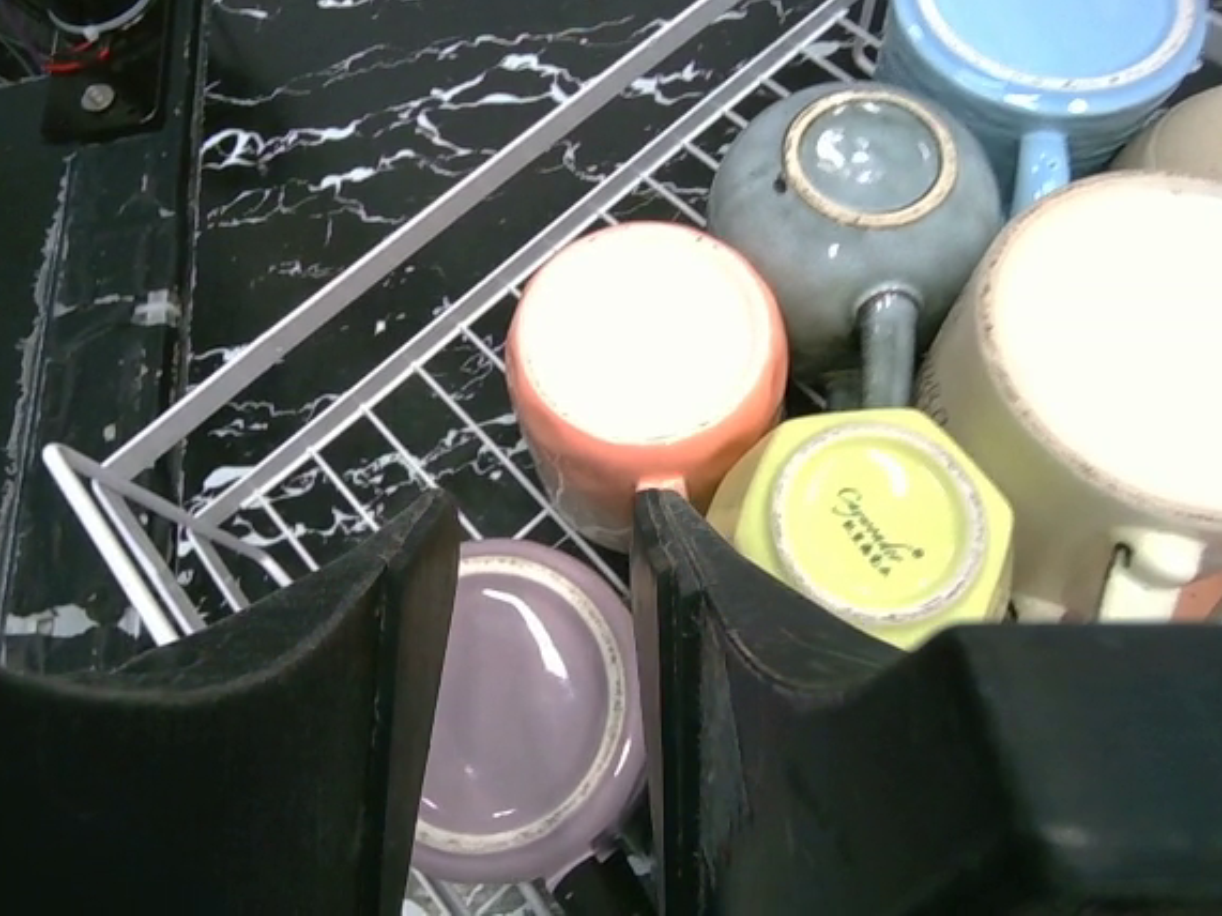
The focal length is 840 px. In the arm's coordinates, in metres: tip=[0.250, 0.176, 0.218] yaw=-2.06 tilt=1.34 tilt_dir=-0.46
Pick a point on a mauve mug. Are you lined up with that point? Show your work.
Mauve mug: pixel (525, 745)
Where the gripper would land if lowered vertically: (579, 603)
Offset right in the image ≈ -0.013 m
Offset up in the image ≈ -0.034 m
Image right, in the arm's axes = (cos(yaw), sin(yaw)) = (cos(-2.06), sin(-2.06)) = (-0.470, -0.883)
Image up, in the arm's axes = (-sin(yaw), cos(yaw)) = (0.883, -0.470)
Move = offset right · image right + offset up · image up = -0.013 · (-0.470, -0.883) + (-0.034) · (0.883, -0.470) = (-0.024, 0.027) m
Goal = tip + move = (0.250, 0.176) + (-0.024, 0.027) = (0.226, 0.203) m
Length of the move = √((-0.024)² + 0.027²) = 0.036 m
Lined up (within 0.02 m)? 0.036 ≥ 0.02, so no
